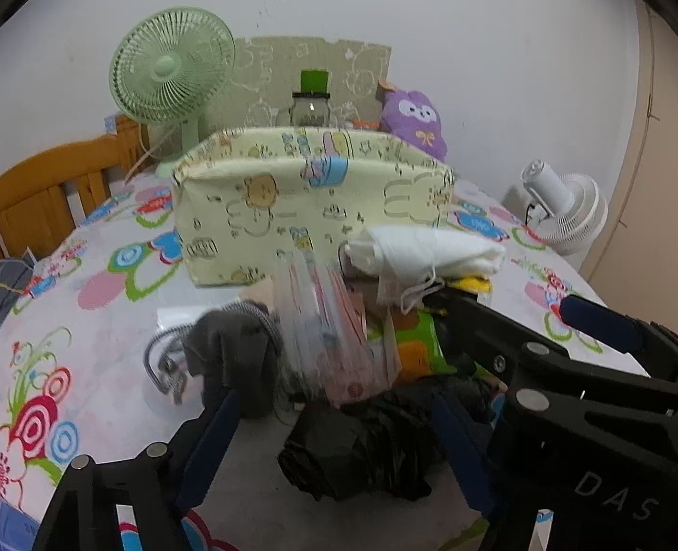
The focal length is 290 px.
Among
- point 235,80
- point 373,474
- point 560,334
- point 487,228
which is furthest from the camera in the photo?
point 235,80

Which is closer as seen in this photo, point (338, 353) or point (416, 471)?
point (416, 471)

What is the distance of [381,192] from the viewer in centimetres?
19.3

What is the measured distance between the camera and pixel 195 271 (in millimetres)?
205

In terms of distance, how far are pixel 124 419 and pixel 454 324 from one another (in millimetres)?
178

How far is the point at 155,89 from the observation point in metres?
0.327

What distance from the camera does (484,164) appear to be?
0.749 m

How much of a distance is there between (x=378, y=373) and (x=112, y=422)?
16.0 cm

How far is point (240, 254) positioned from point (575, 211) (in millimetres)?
838

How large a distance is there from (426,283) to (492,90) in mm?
797

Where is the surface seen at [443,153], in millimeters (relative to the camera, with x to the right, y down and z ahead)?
(227, -272, 580)

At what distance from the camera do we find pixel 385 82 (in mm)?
578

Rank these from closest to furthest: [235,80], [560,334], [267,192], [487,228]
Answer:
[267,192] < [560,334] < [487,228] < [235,80]

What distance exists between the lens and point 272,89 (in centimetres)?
56.2

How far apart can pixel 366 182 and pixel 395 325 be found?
0.307 ft

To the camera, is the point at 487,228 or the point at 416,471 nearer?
the point at 416,471

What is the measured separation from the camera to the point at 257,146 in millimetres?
290

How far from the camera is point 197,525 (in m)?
0.084

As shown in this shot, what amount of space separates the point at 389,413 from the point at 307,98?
20.96 inches

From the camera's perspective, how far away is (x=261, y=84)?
0.549 m

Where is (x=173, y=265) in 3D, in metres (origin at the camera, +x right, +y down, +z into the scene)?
(-0.150, -0.013, 0.239)

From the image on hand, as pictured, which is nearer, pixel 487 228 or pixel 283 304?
pixel 283 304

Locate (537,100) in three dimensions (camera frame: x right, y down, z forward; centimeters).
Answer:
(59.6, -55.8, 62.7)
